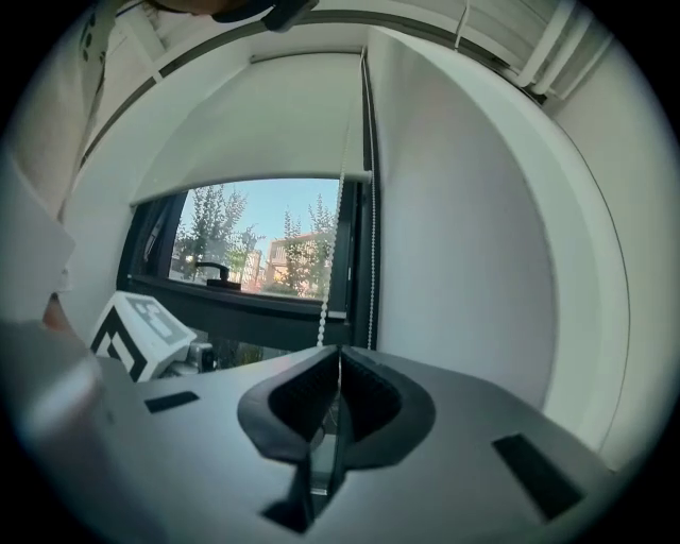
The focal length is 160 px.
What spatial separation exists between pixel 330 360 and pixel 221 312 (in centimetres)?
30.8

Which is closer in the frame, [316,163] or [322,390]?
[322,390]

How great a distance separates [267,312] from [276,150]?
342 mm

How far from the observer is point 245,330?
27.9cm

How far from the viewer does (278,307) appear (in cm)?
27.6

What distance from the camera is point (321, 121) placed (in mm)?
314

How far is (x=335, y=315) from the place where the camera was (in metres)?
0.273

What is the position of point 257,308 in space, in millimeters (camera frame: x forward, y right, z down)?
(283, -157, 75)

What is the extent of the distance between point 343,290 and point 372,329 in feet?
0.280

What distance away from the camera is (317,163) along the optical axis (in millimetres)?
281

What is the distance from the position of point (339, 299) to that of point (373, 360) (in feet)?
0.659

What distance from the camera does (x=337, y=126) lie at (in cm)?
30.9

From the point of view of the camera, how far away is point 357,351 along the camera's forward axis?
9.6 cm

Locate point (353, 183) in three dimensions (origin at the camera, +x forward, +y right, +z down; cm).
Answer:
(33.5, 3.0, -19.4)

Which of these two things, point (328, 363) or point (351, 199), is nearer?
point (328, 363)

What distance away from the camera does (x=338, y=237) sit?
1.007 feet
